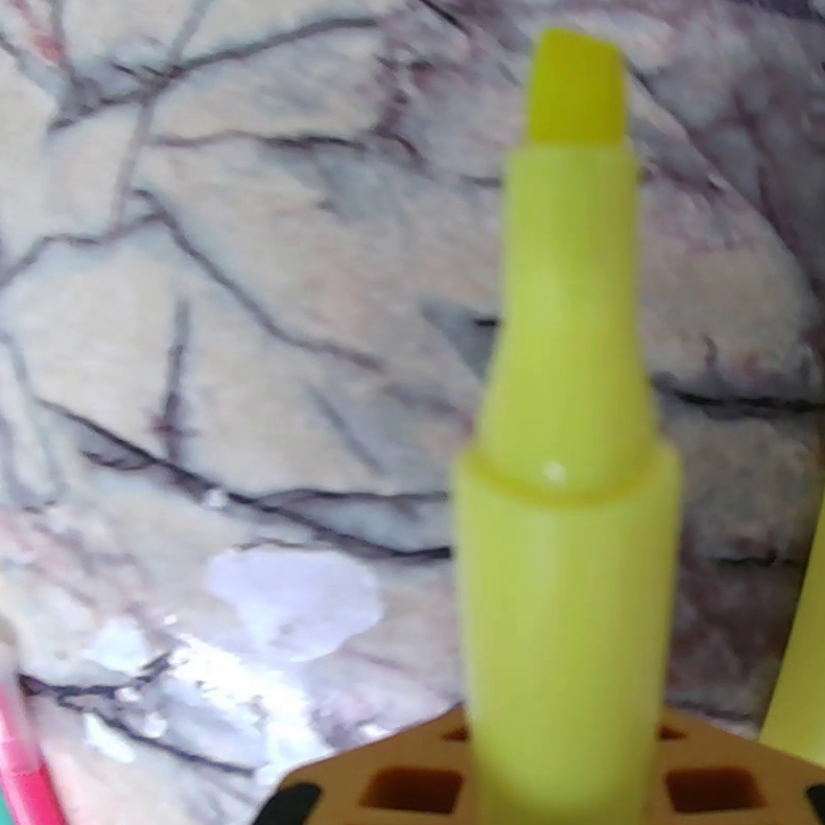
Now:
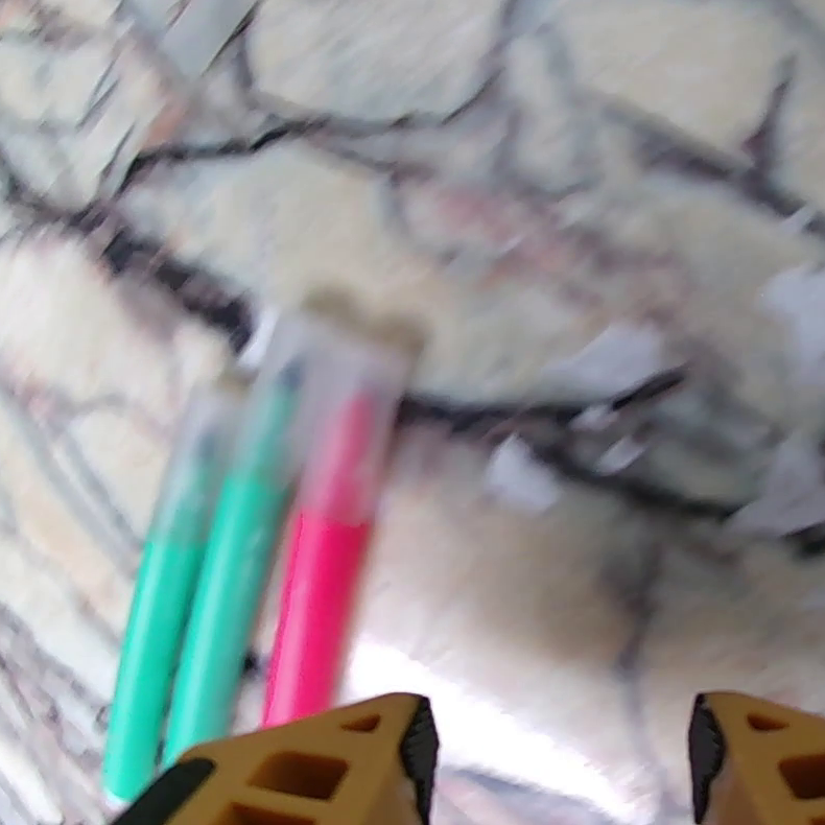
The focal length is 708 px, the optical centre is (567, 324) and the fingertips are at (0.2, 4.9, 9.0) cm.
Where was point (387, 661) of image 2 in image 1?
out of view
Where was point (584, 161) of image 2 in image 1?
[53, 472]
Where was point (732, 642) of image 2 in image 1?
out of view
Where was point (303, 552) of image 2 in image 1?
[12, 793]
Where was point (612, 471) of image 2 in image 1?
[155, 737]
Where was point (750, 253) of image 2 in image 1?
[184, 542]
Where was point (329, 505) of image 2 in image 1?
[11, 759]
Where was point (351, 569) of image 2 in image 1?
[50, 799]
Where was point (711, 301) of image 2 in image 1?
[167, 592]
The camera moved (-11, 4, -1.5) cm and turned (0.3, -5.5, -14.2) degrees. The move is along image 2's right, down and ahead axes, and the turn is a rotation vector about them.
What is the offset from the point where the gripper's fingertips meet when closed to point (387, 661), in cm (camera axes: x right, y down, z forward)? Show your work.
Match in image 1: out of view, so can't triangulate
Depth ~ 13.8 cm
Right of the camera ~ -4.0 cm
Down from the camera ~ 7.4 cm
Offset = (right, down, depth) - fingertips = (-4.0, 7.4, 13.8) - (0.2, 4.9, 9.0) = (-4.2, 2.5, 4.8) cm
If I closed now, would that point be between the fingertips? no
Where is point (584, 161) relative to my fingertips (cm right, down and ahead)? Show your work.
Match in image 1: (53, 472)
Lens distortion: too large to triangulate
Depth ~ 14.5 cm
Right of the camera = (x - centre x) * depth / focal length = (584 - 567) * 14.5 / 708 = 0.3 cm
Down from the camera = (y - centre y) * depth / focal length = (161 - 324) * 14.5 / 708 = -3.3 cm
Offset = (right, down, depth) - fingertips = (0.3, -3.3, 14.5) - (0.2, 4.9, 9.0) = (0.1, -8.2, 5.5) cm
If I closed now, would that point be between the fingertips? no
